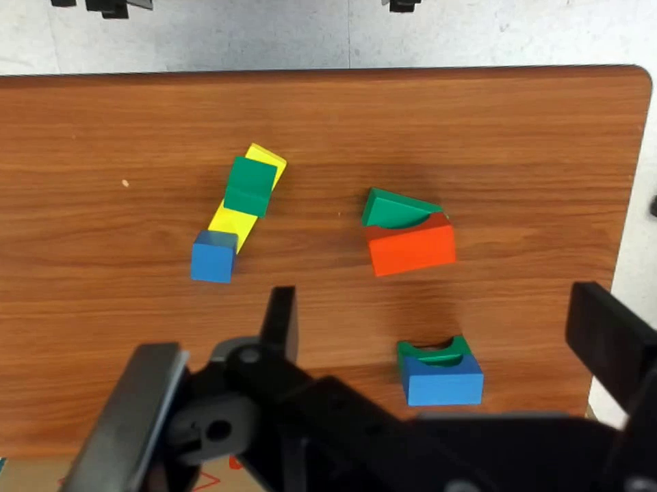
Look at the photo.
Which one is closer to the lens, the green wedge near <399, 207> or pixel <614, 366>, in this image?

The closer one is pixel <614, 366>.

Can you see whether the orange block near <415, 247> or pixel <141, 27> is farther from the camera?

Pixel <141, 27> is the more distant one.

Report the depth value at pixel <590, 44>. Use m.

That's 1.147 m.

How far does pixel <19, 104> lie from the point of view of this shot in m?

Maybe 0.372 m.

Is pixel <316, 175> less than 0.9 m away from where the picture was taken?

yes

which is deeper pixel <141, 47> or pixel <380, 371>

Looks like pixel <141, 47>.

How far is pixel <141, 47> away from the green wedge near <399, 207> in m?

Roughly 0.985 m in a straight line.

